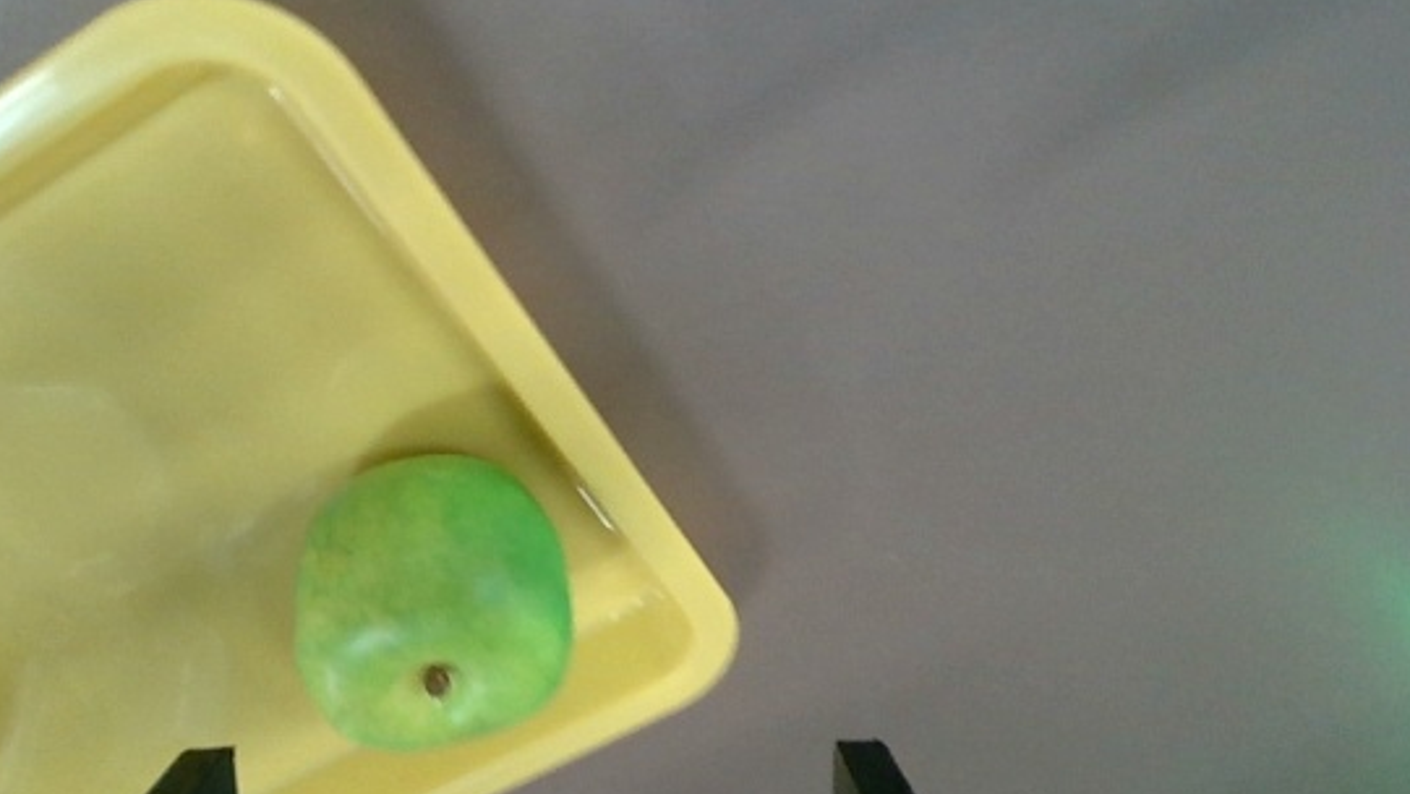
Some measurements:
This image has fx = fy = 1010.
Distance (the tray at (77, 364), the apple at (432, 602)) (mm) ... 120
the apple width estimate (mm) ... 73
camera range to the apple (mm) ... 253
